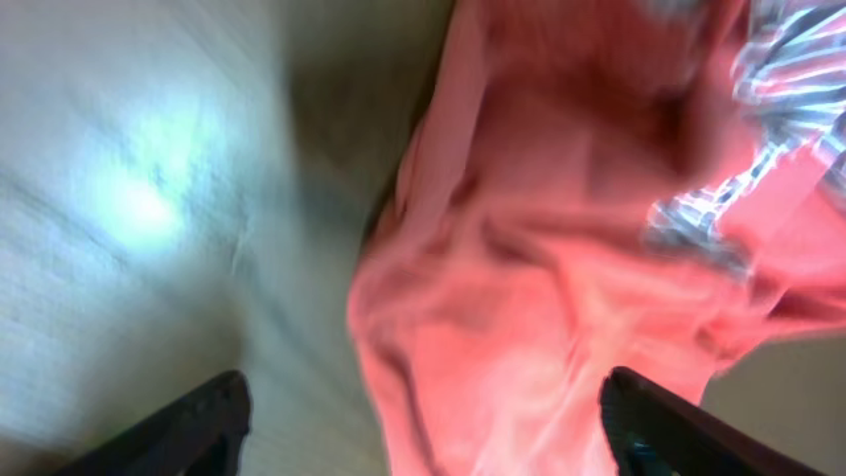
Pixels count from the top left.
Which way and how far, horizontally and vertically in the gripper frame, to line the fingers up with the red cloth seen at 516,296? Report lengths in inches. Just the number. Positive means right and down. +1.6, +1.3
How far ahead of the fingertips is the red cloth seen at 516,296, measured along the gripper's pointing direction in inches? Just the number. 3.5
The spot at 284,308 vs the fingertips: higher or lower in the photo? higher
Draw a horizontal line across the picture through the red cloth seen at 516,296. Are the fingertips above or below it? below
